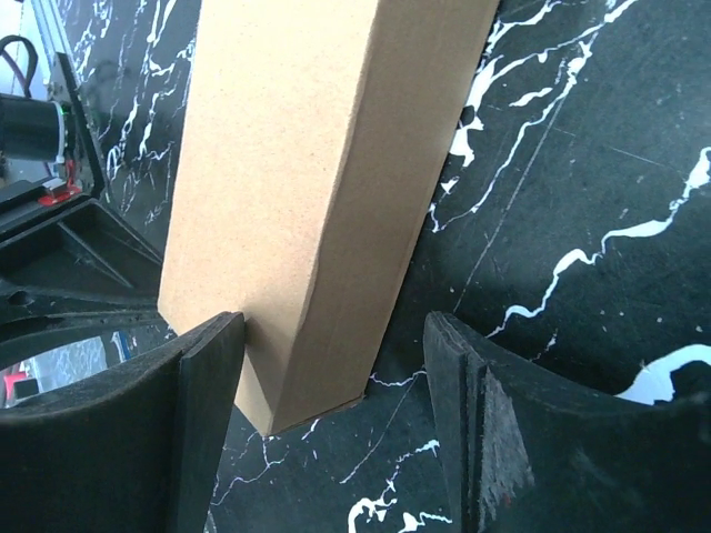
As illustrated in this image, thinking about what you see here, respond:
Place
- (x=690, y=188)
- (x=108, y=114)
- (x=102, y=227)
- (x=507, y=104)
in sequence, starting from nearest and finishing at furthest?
(x=690, y=188) < (x=507, y=104) < (x=102, y=227) < (x=108, y=114)

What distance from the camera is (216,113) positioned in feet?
0.510

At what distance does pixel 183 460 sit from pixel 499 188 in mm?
116

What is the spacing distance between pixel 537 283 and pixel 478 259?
0.021 m

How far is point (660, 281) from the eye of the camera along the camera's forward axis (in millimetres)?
110

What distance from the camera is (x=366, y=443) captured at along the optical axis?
0.610ft

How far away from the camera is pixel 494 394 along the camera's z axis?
0.085 metres

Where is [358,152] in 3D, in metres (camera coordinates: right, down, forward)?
(0.001, -0.032, 0.119)

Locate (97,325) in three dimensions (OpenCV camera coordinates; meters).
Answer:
(-0.129, 0.028, 0.216)

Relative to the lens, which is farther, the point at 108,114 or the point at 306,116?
the point at 108,114

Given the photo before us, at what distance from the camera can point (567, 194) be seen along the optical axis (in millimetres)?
125

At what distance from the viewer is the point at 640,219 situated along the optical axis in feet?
0.369

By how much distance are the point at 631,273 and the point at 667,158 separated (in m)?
0.030

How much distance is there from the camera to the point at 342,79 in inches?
4.44

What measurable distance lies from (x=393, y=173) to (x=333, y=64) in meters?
0.036

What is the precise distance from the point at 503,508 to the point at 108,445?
7.1 cm

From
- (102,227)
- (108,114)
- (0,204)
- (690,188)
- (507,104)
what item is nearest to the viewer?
(690,188)

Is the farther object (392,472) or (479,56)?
(392,472)

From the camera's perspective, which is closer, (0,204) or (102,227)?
(0,204)

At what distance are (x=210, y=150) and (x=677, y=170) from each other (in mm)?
144

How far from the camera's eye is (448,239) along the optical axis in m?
0.153

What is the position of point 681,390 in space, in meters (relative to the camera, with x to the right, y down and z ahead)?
(0.082, 0.030, 0.108)

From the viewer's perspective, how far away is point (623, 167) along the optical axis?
0.114 metres
